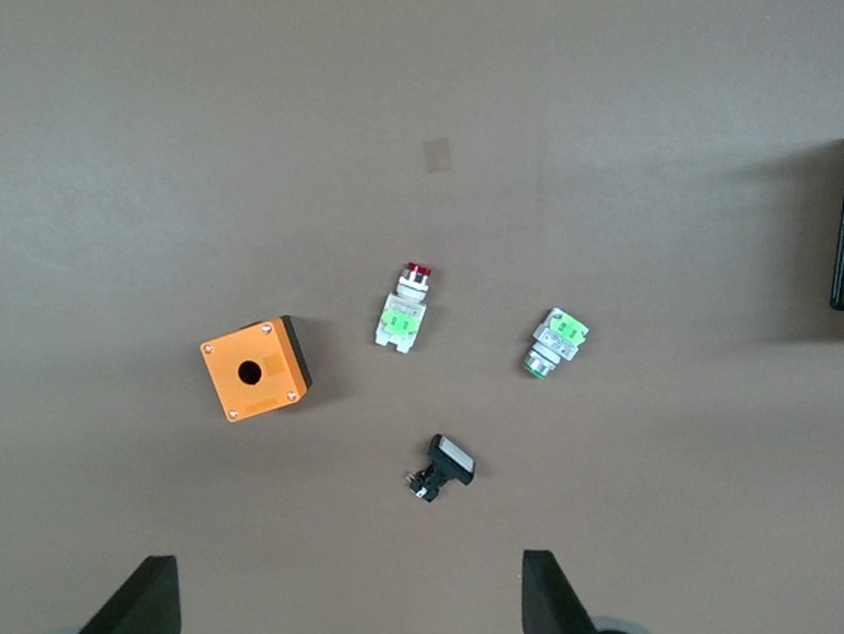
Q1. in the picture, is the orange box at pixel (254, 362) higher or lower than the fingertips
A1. Higher.

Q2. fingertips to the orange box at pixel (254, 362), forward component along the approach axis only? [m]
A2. 0.363m.

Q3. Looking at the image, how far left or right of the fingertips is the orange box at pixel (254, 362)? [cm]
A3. Left by 11.3cm.

